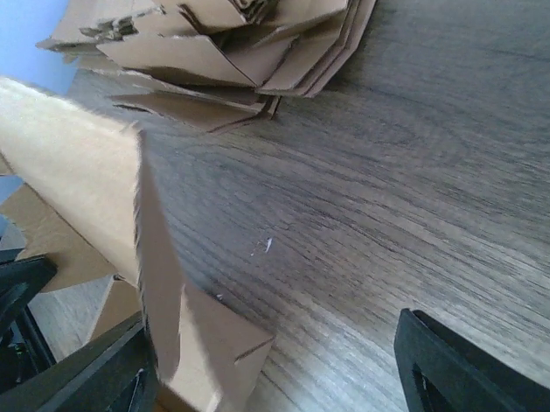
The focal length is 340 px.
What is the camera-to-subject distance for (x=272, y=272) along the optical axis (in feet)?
0.875

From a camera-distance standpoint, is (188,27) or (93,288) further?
(93,288)

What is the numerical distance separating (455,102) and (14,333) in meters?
0.577

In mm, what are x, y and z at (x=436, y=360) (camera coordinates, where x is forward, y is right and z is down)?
(71, 34, 33)

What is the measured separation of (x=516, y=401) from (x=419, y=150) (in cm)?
19.5

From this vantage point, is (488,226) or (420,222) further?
(420,222)

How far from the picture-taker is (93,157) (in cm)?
9.2

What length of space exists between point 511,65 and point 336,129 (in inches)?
4.55

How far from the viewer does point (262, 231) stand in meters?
0.280

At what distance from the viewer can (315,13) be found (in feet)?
0.897

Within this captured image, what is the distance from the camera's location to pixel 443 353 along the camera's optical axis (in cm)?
6.8

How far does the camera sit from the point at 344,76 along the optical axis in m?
0.270

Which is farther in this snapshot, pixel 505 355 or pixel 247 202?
pixel 247 202

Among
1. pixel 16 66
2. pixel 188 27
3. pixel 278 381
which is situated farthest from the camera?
pixel 16 66

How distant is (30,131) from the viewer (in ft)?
0.363

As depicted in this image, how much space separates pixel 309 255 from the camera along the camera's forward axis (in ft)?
0.828

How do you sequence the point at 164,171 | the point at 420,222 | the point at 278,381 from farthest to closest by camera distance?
the point at 164,171 > the point at 278,381 > the point at 420,222

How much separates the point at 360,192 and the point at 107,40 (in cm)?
37.8

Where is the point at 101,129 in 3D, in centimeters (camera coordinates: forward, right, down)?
(8.5, -4.4, -1.9)

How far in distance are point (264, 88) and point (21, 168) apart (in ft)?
0.586

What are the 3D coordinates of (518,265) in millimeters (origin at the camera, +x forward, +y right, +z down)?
(182, 131, 32)

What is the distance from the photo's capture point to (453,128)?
0.216 metres

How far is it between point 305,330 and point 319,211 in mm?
86
